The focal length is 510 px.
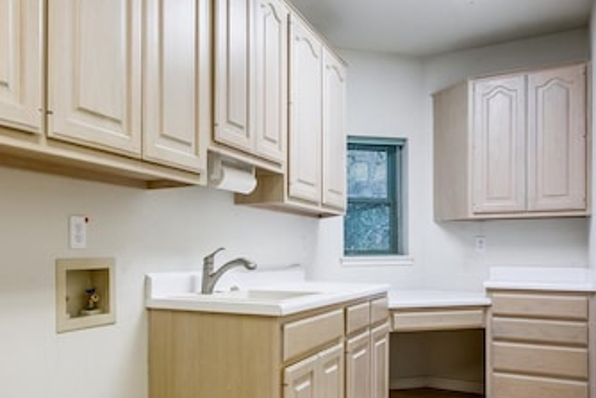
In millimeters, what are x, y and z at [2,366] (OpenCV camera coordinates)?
(-968, 548, 1514)

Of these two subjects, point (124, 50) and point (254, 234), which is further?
point (254, 234)

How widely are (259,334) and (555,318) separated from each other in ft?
8.33

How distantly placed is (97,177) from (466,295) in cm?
326

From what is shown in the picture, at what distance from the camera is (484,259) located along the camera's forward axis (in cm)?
449

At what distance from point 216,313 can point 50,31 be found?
1.21 meters

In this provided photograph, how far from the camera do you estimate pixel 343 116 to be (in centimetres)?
383

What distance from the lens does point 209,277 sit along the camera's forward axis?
247 centimetres

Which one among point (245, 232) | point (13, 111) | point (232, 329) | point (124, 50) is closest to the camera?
point (13, 111)

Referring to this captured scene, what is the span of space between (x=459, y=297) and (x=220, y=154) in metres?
2.62

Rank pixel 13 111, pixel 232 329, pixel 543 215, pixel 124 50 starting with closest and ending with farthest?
pixel 13 111 < pixel 124 50 < pixel 232 329 < pixel 543 215

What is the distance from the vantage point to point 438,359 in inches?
177

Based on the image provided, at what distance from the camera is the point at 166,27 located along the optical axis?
1907mm

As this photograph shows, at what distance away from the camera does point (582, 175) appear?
3936mm

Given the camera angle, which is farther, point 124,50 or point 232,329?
point 232,329

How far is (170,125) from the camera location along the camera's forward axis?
188 cm

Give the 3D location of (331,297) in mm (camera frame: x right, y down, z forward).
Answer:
(144, 480, 2470)

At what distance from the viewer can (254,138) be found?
2500 millimetres

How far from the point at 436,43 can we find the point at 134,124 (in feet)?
11.3

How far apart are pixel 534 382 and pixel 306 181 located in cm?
215

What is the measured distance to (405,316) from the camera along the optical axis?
3773mm

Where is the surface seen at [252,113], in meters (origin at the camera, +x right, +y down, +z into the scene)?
(-0.24, -0.40, 2.50)

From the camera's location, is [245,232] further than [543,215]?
No
